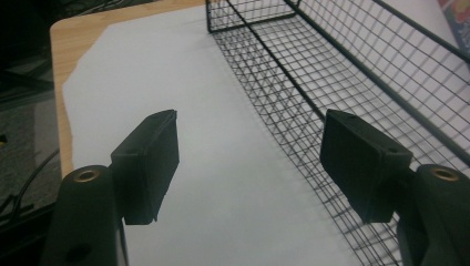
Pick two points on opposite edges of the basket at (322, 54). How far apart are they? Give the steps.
Real span ≈ 16.8 cm
Edges: (282, 147), (439, 37)
Apparent span = √((439 - 282)² + (147 - 37)²) = 192 px
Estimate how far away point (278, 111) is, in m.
0.263
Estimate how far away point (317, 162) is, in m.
0.229
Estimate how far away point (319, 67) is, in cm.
30.6
